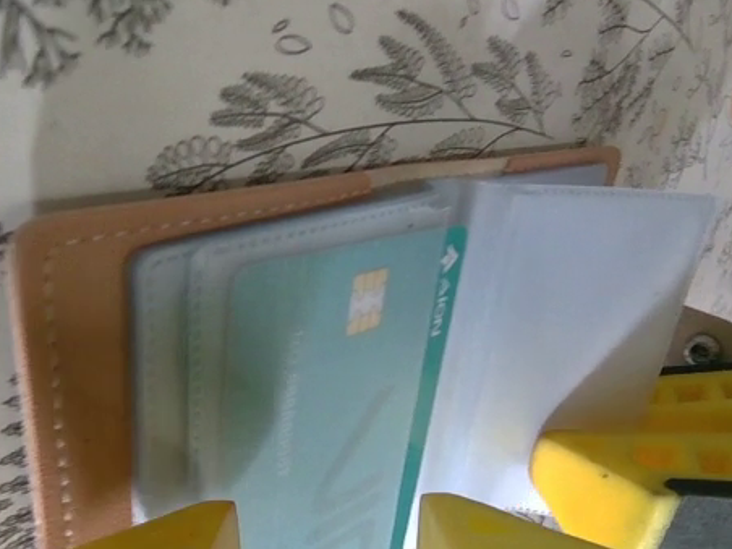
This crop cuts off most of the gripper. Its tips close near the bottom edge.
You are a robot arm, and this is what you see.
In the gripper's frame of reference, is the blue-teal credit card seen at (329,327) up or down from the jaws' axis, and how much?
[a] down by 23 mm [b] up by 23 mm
b
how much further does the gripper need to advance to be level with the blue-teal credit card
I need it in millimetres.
19 mm.
